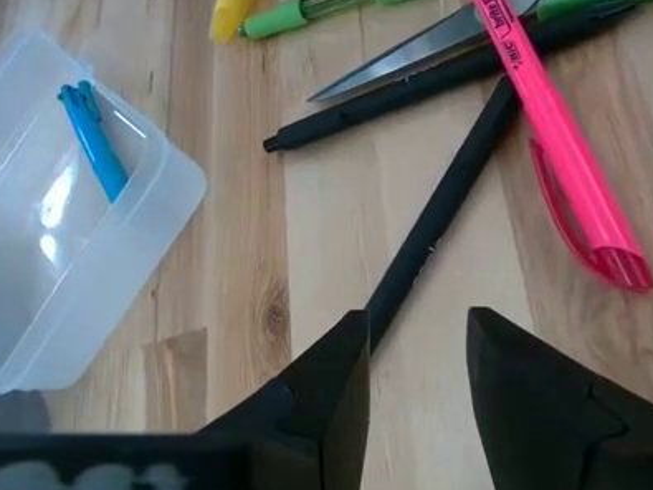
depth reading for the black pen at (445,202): 17.1 centimetres
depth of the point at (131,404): 24.0 centimetres
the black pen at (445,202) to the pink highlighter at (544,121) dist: 3.9 centimetres
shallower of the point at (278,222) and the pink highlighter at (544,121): the pink highlighter at (544,121)
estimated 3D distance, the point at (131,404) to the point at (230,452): 22.5 centimetres
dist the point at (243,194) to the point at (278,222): 2.7 centimetres
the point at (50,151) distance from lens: 34.7 centimetres
